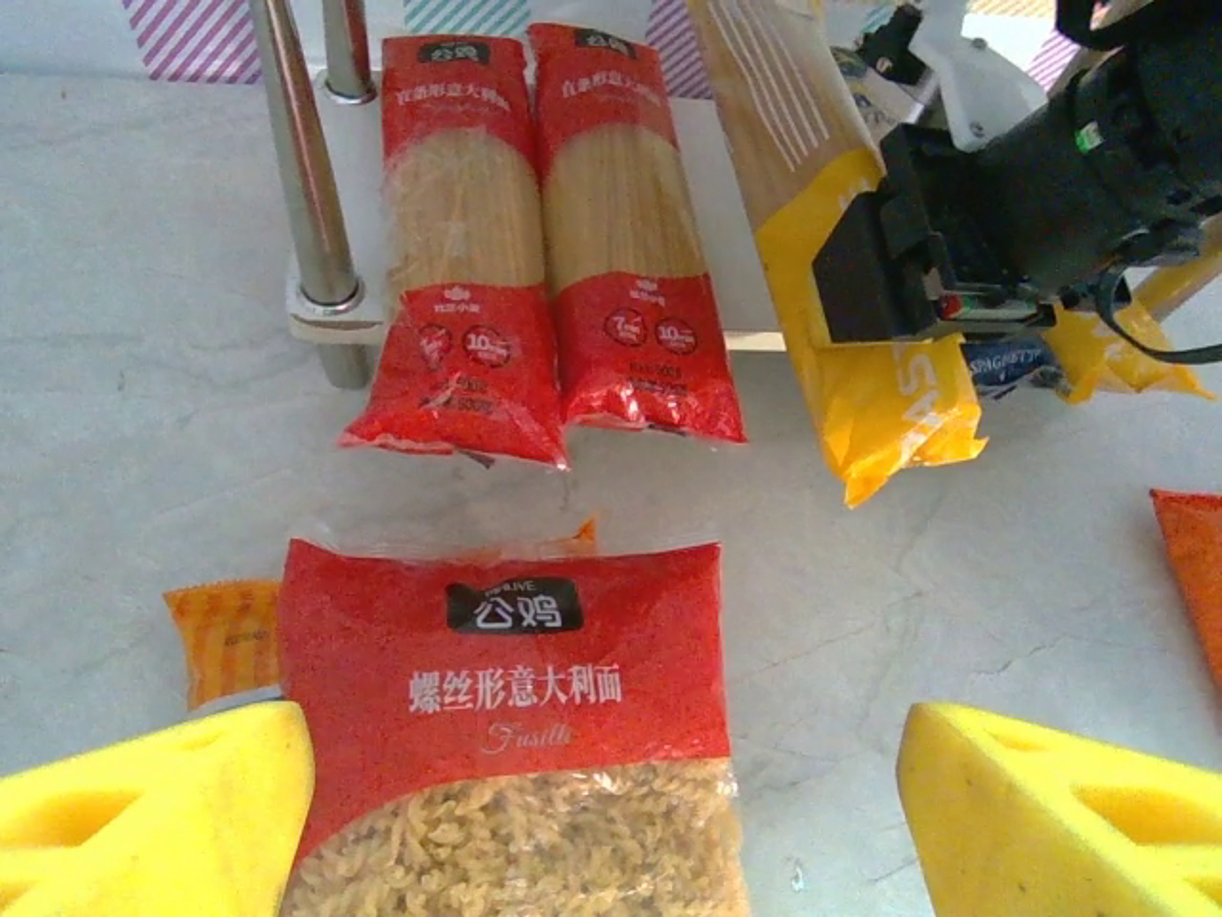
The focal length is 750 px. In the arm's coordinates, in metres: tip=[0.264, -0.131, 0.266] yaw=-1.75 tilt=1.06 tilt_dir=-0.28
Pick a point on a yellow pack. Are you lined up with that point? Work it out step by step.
Yellow pack: at (1096, 358)
Where the gripper would land if lowered straight down: (501, 878)
Gap right in the picture ≈ 0.282 m
Gap up in the picture ≈ 0.230 m
Picture right, in the arm's axes = (cos(yaw), sin(yaw)) = (cos(-1.75), sin(-1.75)) = (-0.178, -0.984)
Picture up, in the arm's axes = (-sin(yaw), cos(yaw)) = (0.984, -0.178)
Move = gap right · picture right + gap up · picture up = 0.282 · (-0.178, -0.984) + 0.230 · (0.984, -0.178) = (0.176, -0.318) m
Target = tip + move = (0.264, -0.131) + (0.176, -0.318) = (0.440, -0.449) m
Length of the move = √(0.176² + (-0.318)²) = 0.363 m
Lined up (within 0.02 m)? 0.363 ≥ 0.02, so no
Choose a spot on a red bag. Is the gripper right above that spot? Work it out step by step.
Red bag: at (638, 329)
Where the gripper would land if lowered straight down: (501, 878)
Gap right in the picture ≈ 0.044 m
Gap up in the picture ≈ 0.211 m
Picture right, in the arm's axes = (cos(yaw), sin(yaw)) = (cos(-1.75), sin(-1.75)) = (-0.178, -0.984)
Picture up, in the arm's axes = (-sin(yaw), cos(yaw)) = (0.984, -0.178)
Move = gap right · picture right + gap up · picture up = 0.044 · (-0.178, -0.984) + 0.211 · (0.984, -0.178) = (0.200, -0.081) m
Target = tip + move = (0.264, -0.131) + (0.200, -0.081) = (0.464, -0.212) m
Length of the move = √(0.200² + (-0.081)²) = 0.216 m
Lined up (within 0.02 m)? 0.216 ≥ 0.02, so no
